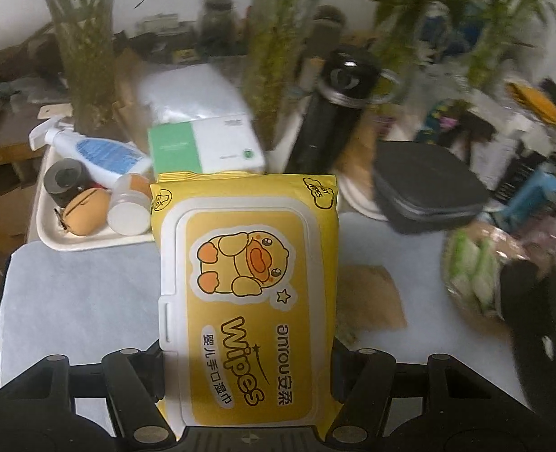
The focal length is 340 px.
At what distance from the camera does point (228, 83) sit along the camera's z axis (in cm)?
48.4

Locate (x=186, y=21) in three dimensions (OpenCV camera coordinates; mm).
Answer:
(-230, -556, 758)

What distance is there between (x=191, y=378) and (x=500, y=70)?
38.01 inches

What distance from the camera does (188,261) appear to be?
0.370 ft

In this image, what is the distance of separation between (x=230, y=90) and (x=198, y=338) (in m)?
0.442

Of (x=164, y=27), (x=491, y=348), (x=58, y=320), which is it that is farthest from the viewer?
(x=164, y=27)

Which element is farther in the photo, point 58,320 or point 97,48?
point 97,48

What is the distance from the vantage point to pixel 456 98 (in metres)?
0.556

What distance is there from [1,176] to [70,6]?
1.988 ft

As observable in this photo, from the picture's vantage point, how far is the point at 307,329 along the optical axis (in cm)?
11.4

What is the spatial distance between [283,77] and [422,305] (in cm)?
37.9

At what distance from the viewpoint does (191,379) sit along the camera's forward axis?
0.102 m

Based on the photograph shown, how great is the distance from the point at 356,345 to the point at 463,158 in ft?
1.527

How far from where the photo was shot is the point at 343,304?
392 millimetres

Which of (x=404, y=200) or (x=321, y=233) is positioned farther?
(x=404, y=200)

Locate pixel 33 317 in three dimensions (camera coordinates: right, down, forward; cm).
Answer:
(-28.6, 10.2, 30.7)

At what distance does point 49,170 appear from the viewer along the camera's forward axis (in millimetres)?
373

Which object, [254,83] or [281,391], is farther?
[254,83]

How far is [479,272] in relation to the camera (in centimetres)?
44.8

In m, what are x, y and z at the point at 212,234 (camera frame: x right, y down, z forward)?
(-0.023, 0.003, 0.116)

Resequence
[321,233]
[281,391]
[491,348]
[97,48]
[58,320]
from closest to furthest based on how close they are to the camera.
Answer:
[281,391]
[321,233]
[58,320]
[97,48]
[491,348]

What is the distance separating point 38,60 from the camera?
52.5 centimetres

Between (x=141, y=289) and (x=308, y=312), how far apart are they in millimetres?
302
